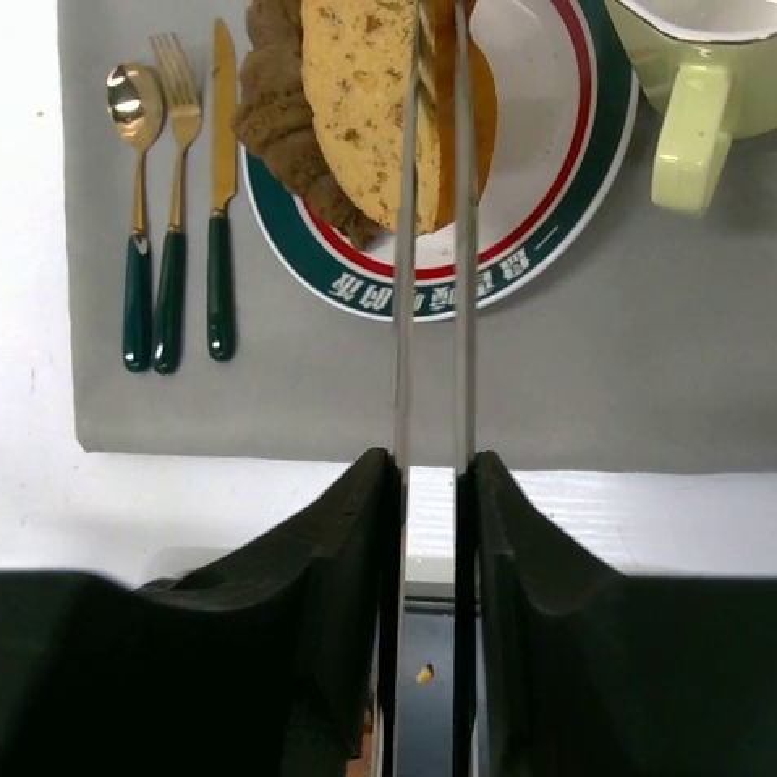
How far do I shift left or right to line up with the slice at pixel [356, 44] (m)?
Left 0.029 metres

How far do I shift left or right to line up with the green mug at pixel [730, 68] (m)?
Right 0.081 metres

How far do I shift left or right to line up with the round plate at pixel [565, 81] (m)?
Right 0.053 metres

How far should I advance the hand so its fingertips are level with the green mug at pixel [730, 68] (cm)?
9.7 centimetres

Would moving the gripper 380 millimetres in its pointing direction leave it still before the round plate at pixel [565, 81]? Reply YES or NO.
NO

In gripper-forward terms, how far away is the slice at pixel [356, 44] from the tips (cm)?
14.5 centimetres

